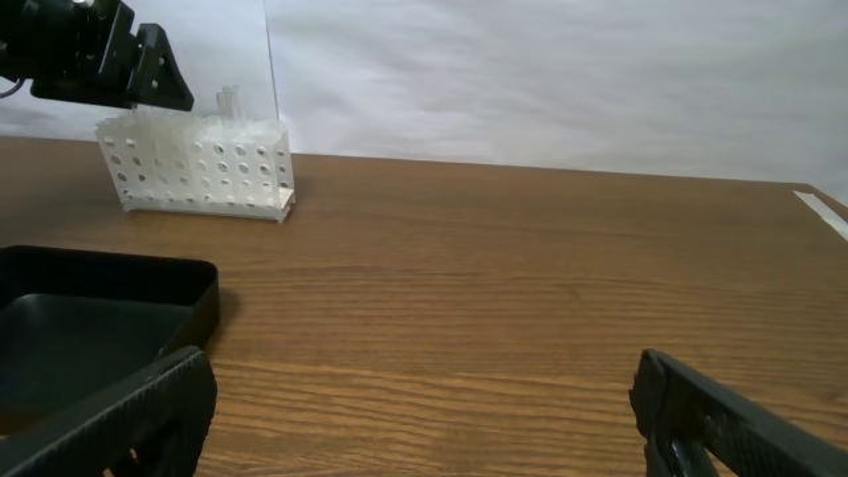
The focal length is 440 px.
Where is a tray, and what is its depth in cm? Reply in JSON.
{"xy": [101, 310], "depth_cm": 33.6}
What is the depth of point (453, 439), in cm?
26.6
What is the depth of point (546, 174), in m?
0.605
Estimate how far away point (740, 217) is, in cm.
53.1
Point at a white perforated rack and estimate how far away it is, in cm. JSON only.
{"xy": [195, 164], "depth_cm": 43.8}
